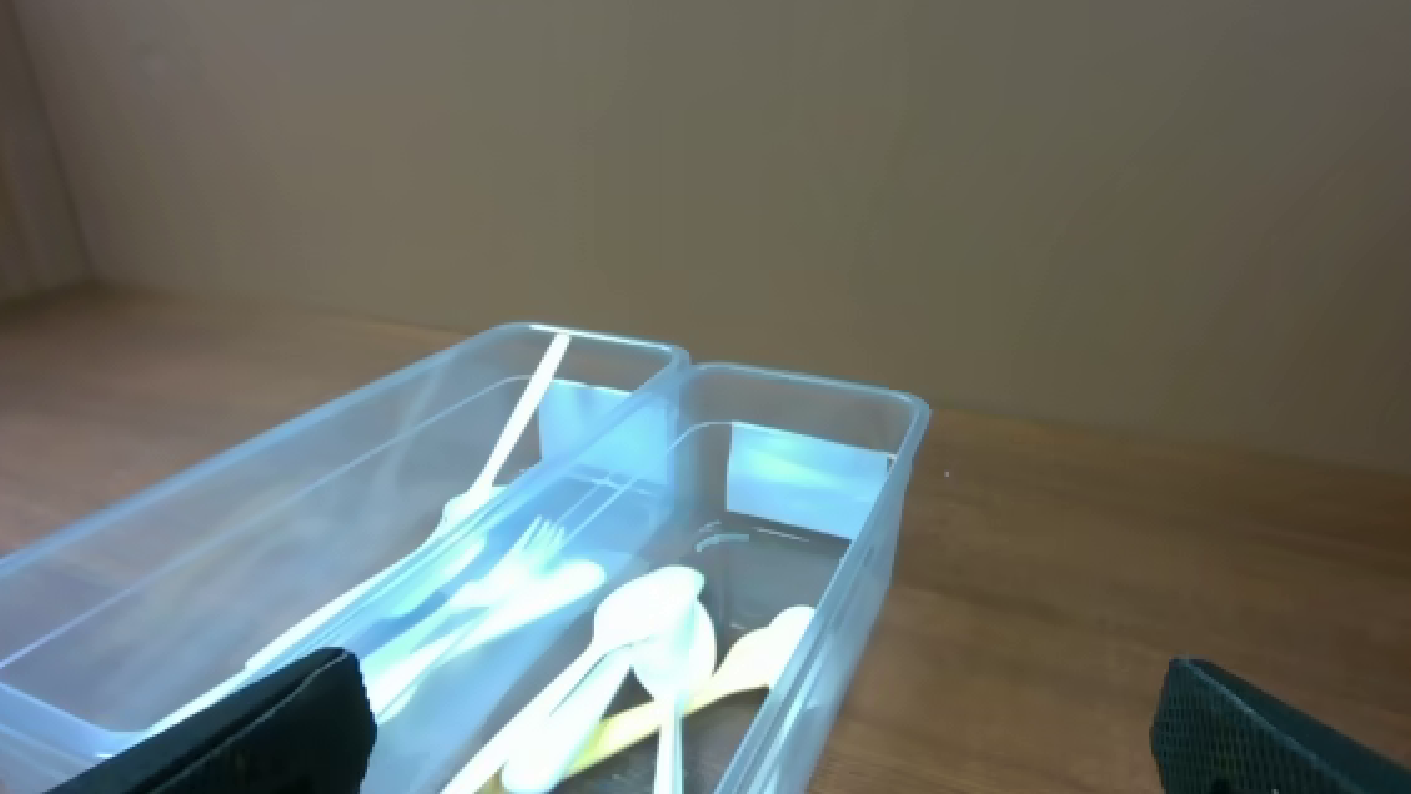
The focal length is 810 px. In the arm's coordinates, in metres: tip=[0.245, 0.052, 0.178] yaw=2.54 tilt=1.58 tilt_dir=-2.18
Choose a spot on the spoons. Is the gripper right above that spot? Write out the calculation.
Spoons: at (633, 650)
Going straight down, the gripper lands: below the image
Offset right in the image ≈ -0.052 m
Offset up in the image ≈ 0.202 m
Image right, in the arm's axes = (cos(yaw), sin(yaw)) = (cos(2.54), sin(2.54)) = (-0.824, 0.566)
Image up, in the arm's axes = (-sin(yaw), cos(yaw)) = (-0.566, -0.824)
Move = offset right · image right + offset up · image up = -0.052 · (-0.824, 0.566) + 0.202 · (-0.566, -0.824) = (-0.071, -0.196) m
Goal = tip + move = (0.245, 0.052) + (-0.071, -0.196) = (0.174, -0.144) m
Length of the move = √((-0.071)² + (-0.196)²) = 0.208 m
Lined up (within 0.02 m)? 0.208 ≥ 0.02, so no
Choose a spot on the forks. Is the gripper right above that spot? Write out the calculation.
Forks: at (508, 578)
Going straight down, the gripper lands: below the image
Offset right in the image ≈ -0.124 m
Offset up in the image ≈ 0.263 m
Image right, in the arm's axes = (cos(yaw), sin(yaw)) = (cos(2.54), sin(2.54)) = (-0.824, 0.566)
Image up, in the arm's axes = (-sin(yaw), cos(yaw)) = (-0.566, -0.824)
Move = offset right · image right + offset up · image up = -0.124 · (-0.824, 0.566) + 0.263 · (-0.566, -0.824) = (-0.047, -0.287) m
Goal = tip + move = (0.245, 0.052) + (-0.047, -0.287) = (0.198, -0.235) m
Length of the move = √((-0.047)² + (-0.287)²) = 0.291 m
Lined up (within 0.02 m)? 0.291 ≥ 0.02, so no
